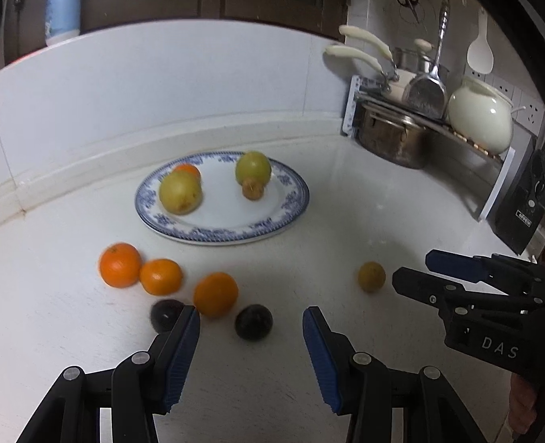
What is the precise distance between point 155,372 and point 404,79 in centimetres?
59.5

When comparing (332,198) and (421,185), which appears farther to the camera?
(421,185)

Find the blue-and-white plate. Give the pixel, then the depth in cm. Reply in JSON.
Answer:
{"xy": [290, 213], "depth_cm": 26.9}

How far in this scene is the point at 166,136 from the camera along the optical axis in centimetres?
36.2

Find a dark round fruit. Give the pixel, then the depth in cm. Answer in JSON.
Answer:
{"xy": [253, 322], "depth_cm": 15.3}

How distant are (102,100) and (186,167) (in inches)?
7.25

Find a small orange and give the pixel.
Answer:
(187, 168)

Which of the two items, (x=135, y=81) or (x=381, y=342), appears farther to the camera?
(x=135, y=81)

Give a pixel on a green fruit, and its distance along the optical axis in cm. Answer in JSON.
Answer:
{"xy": [253, 167], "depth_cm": 30.7}

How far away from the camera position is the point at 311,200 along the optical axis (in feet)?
1.055

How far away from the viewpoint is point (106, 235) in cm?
22.9

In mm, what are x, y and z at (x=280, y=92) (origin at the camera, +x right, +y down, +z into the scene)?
(21, -263, 451)

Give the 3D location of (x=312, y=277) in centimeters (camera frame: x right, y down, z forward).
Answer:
(3.7, 5.0, 21.6)

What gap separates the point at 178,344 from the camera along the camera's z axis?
7.5 centimetres

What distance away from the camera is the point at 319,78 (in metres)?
0.481

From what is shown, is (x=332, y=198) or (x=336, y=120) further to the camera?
(x=336, y=120)

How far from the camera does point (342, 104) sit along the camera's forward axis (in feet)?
1.851

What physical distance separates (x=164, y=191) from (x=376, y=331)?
244mm

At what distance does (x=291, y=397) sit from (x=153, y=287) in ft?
0.423

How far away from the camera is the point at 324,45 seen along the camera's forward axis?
1.412 ft

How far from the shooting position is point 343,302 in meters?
0.198

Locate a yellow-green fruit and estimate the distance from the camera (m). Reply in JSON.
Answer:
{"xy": [180, 192], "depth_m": 0.242}

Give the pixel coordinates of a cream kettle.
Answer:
(481, 115)
